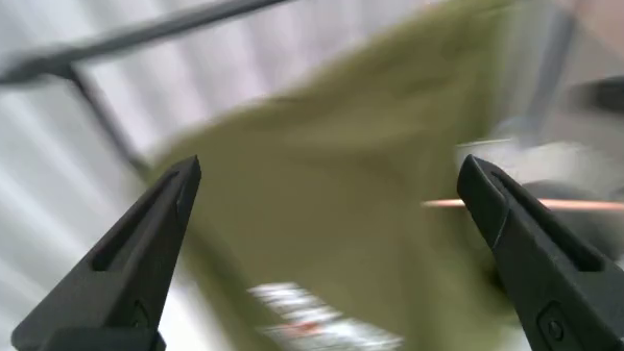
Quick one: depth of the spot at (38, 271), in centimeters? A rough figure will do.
I'd say 115 cm.
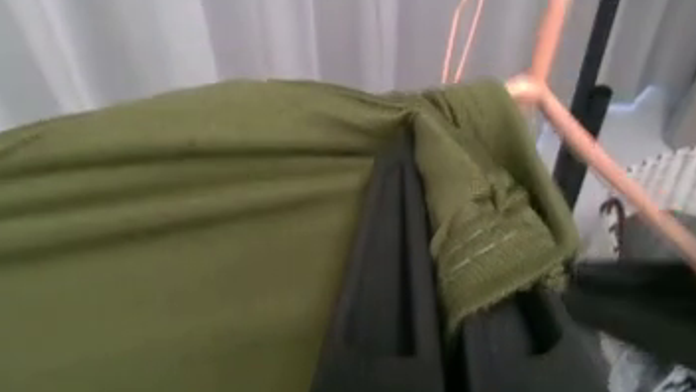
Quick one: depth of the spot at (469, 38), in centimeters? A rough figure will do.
I'd say 151 cm.
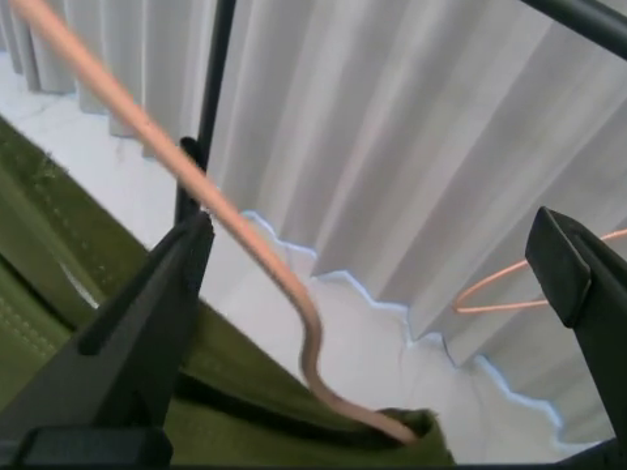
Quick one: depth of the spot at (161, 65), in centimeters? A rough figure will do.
I'd say 135 cm.
